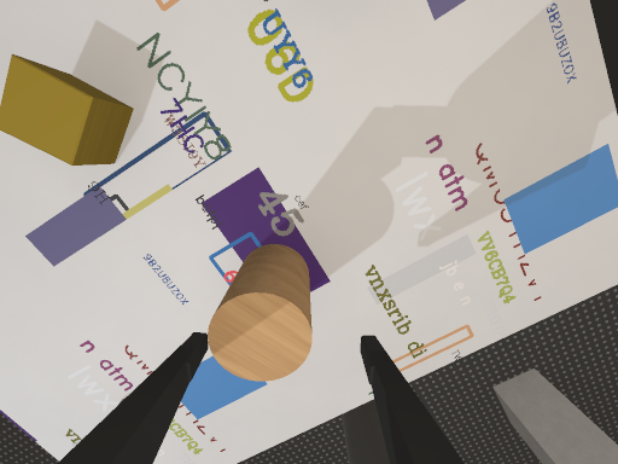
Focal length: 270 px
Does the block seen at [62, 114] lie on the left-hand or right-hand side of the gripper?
left
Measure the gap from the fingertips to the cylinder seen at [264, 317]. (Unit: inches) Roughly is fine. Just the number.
1
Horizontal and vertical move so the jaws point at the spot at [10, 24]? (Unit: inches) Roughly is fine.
left: 6, then up: 7
